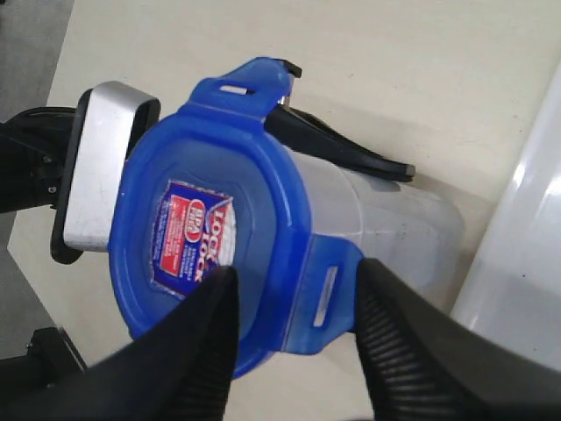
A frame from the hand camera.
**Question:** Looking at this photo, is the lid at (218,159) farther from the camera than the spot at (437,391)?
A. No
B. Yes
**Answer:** B

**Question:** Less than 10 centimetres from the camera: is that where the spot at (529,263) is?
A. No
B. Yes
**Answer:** A

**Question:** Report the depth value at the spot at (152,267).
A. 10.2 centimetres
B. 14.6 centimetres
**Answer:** B

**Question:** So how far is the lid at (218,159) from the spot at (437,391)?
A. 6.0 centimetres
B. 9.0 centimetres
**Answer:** B

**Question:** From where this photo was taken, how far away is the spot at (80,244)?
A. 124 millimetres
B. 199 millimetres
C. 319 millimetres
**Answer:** B

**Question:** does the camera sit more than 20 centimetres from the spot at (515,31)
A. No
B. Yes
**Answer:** B

